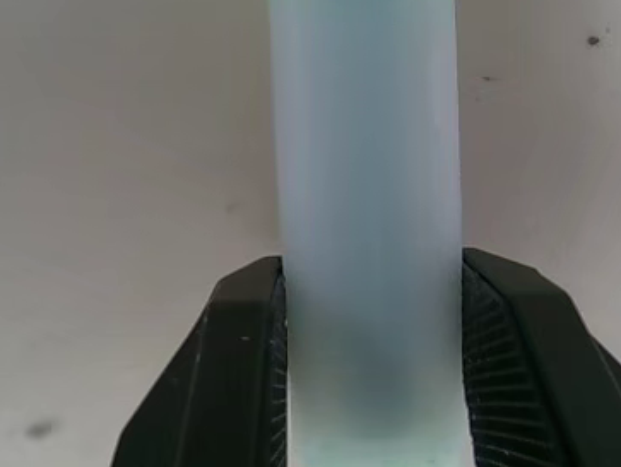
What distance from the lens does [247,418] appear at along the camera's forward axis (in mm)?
64

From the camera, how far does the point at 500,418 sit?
7.4 centimetres

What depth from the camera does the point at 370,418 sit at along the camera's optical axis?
3.48 inches

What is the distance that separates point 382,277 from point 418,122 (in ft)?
0.064

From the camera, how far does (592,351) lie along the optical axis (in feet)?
0.222

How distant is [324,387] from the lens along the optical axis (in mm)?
89

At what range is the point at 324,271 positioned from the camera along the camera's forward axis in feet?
0.280

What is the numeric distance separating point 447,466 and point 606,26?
0.084 metres

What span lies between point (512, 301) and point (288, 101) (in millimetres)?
36

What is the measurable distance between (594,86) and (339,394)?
0.251ft

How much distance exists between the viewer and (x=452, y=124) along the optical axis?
0.086 metres

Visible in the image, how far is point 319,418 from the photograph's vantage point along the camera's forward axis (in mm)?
90

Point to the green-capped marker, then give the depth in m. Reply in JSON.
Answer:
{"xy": [363, 197], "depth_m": 0.082}

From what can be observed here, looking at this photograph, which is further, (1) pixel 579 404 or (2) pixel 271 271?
(2) pixel 271 271

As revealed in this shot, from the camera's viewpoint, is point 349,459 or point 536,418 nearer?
point 536,418

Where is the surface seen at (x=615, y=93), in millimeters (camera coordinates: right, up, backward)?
(57, 26, -124)

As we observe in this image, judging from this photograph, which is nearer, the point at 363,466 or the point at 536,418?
the point at 536,418

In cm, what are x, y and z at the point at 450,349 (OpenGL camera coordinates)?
(1.8, -1.5, -8.9)
